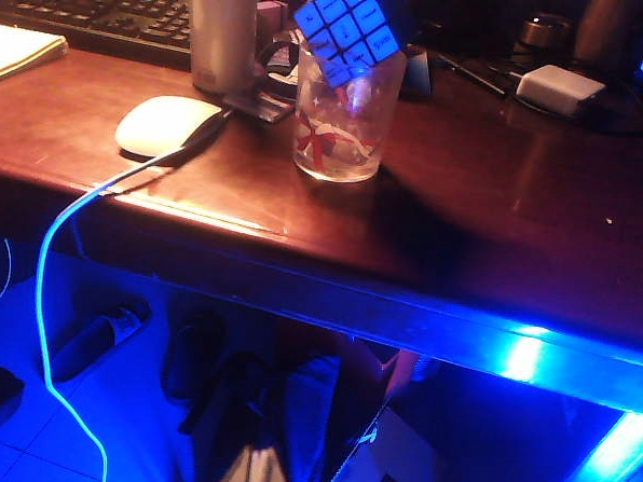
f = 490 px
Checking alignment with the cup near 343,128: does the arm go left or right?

right

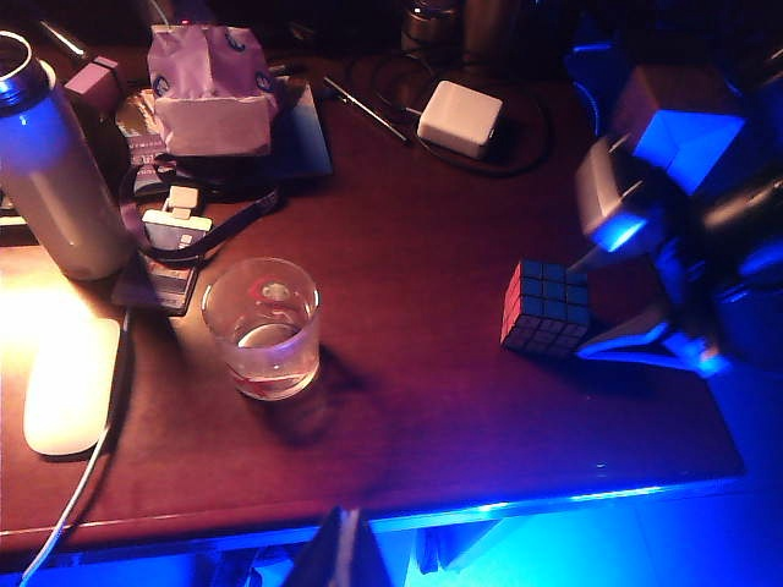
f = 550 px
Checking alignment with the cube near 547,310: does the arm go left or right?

right

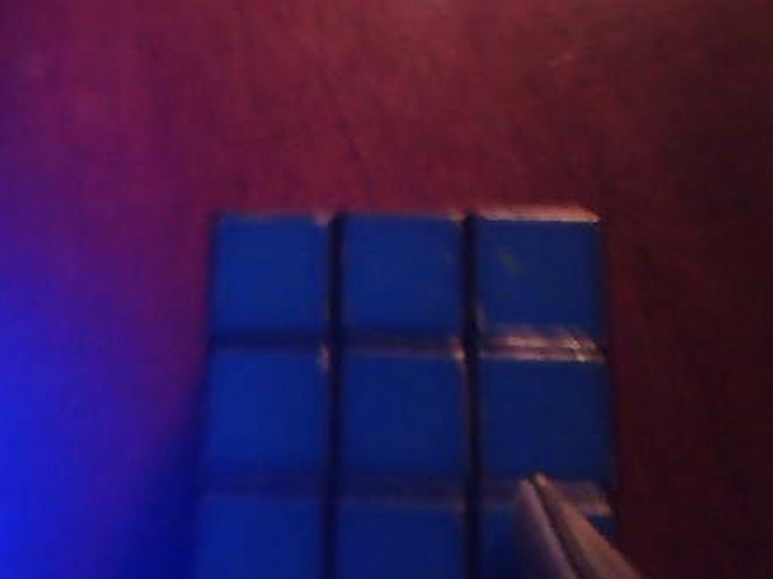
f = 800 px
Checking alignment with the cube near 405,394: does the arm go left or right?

right

